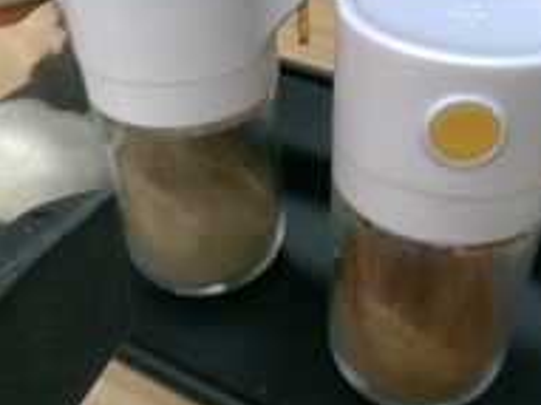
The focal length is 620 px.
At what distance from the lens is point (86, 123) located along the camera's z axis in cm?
24.8

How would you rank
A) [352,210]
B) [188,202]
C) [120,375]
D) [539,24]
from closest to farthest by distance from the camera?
[539,24], [352,210], [188,202], [120,375]

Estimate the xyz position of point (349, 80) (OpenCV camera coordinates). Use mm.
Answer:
(18, -27, 134)

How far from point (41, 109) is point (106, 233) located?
0.512 ft

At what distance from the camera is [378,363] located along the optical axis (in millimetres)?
181

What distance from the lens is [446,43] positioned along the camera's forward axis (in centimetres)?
11.7

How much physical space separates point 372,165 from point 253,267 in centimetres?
10.5

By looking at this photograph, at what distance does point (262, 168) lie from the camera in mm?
211

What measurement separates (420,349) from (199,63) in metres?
0.10

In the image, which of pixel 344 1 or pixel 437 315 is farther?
pixel 437 315

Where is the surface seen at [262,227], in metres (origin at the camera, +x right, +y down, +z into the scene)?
(-0.002, 0.009, 0.226)

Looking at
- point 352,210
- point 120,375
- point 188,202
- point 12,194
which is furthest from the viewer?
point 12,194

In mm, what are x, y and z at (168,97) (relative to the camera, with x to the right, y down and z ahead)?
(-27, -29, 176)

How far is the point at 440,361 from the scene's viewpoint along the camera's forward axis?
172mm

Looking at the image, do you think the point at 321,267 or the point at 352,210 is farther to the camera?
the point at 321,267

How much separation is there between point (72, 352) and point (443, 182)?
80 mm

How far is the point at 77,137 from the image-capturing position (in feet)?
0.81

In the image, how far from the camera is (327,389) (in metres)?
0.21

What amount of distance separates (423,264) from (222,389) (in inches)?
3.54

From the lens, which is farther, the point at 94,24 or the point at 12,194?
the point at 12,194

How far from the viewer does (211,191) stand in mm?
204

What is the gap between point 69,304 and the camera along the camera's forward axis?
0.08m

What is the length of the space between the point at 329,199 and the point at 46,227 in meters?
0.20
